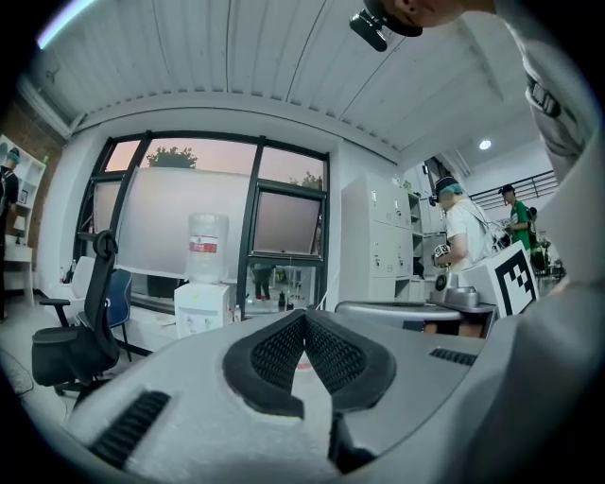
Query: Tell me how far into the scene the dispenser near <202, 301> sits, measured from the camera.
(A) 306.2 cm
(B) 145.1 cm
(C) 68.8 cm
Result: C
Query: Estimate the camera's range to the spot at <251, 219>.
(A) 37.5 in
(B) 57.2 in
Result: B
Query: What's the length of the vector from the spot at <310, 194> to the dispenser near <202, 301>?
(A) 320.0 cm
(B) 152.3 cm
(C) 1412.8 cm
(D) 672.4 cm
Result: B
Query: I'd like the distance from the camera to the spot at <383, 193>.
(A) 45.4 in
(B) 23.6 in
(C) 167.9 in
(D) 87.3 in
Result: A
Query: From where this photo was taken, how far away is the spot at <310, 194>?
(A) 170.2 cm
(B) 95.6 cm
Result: A
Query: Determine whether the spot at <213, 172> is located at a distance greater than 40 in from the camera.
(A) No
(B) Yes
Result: B
